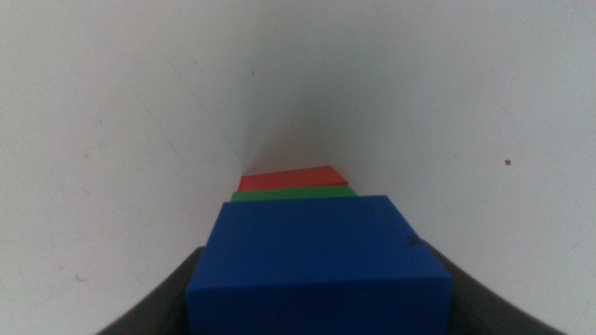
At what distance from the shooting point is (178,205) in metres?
0.230

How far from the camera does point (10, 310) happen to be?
9.14 inches

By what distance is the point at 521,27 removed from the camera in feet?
0.760

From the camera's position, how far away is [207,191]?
0.230 m

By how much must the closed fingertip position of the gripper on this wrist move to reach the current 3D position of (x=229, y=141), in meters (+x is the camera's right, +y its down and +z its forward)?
(-0.041, -0.045, 0.107)

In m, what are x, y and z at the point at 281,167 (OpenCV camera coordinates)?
(-0.009, 0.000, 0.232)

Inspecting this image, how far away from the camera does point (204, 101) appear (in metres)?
0.222

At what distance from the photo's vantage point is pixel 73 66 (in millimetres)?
214

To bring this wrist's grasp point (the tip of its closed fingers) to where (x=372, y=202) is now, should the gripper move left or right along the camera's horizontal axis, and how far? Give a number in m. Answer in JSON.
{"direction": "right", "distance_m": 0.021}

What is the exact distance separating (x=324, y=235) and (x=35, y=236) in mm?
188

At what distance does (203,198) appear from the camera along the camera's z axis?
231 millimetres

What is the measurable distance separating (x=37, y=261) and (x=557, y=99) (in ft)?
0.989

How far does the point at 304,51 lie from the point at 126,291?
16.5 cm

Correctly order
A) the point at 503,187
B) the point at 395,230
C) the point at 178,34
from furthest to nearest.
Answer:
the point at 503,187
the point at 178,34
the point at 395,230

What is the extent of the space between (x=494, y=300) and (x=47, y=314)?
0.239 m

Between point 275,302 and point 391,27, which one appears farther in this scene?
point 391,27

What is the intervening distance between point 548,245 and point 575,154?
56 mm

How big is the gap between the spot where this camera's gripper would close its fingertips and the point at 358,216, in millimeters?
22

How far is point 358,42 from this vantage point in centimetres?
22.5

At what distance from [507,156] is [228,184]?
0.159 metres

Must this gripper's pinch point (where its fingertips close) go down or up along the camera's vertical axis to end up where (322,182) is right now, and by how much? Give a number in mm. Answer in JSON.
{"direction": "up", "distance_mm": 23}

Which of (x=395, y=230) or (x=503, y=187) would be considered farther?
(x=503, y=187)

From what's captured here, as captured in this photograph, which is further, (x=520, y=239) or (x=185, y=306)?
(x=520, y=239)

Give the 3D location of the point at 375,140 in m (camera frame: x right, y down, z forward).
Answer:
(0.044, -0.015, 0.234)

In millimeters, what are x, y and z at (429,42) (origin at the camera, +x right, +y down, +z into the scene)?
(71, -68, 229)

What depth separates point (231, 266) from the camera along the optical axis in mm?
97

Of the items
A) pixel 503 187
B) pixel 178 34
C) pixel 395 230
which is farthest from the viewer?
pixel 503 187
